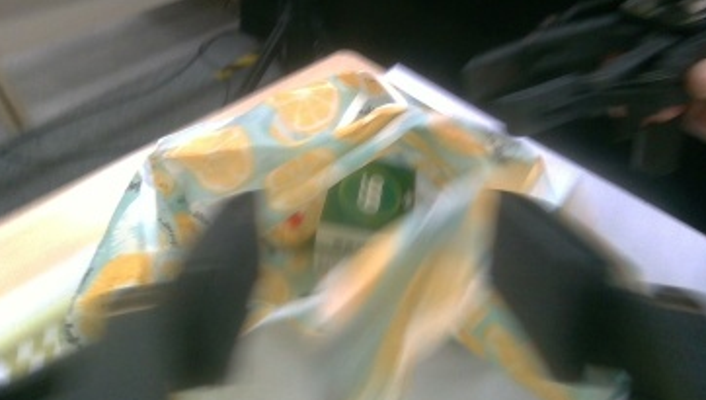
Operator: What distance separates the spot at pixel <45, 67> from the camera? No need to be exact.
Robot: 1.4 m
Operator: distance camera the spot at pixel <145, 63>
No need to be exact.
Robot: 1.5 m
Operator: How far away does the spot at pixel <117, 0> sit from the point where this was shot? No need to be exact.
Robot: 1.4 m
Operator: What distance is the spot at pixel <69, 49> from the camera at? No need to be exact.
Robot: 1.5 m
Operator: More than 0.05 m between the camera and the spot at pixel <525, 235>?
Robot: yes
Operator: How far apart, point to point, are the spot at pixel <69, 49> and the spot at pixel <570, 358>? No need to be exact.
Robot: 1.9 m
